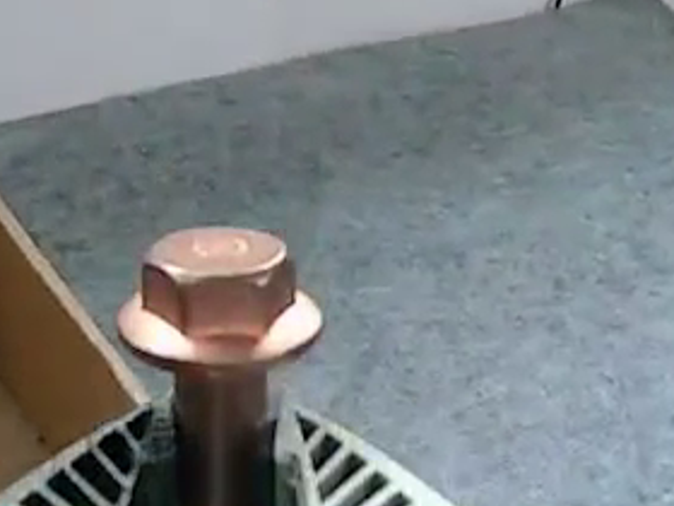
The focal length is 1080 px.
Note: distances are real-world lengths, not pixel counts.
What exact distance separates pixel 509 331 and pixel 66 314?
0.189 meters

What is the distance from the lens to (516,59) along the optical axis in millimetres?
631

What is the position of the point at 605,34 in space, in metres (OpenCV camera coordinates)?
(0.160, -0.131, 0.672)

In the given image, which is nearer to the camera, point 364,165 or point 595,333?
point 595,333

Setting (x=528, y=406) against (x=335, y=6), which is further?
(x=335, y=6)

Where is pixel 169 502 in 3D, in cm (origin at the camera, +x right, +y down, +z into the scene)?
(-1.8, 2.7, 11.6)

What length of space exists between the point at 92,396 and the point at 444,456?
5.01 inches

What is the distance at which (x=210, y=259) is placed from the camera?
0.108m

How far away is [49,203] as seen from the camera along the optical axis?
0.451 meters

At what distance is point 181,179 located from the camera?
1.577 feet

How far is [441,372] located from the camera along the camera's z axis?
40.5 cm

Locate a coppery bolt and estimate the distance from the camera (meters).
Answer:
(222,410), 0.112 meters

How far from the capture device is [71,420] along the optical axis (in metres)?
0.323

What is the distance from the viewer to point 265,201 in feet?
1.566

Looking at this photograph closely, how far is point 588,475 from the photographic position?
37.6 cm

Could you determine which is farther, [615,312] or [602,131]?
[602,131]

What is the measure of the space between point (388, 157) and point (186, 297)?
1.391 feet

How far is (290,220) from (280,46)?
144 millimetres
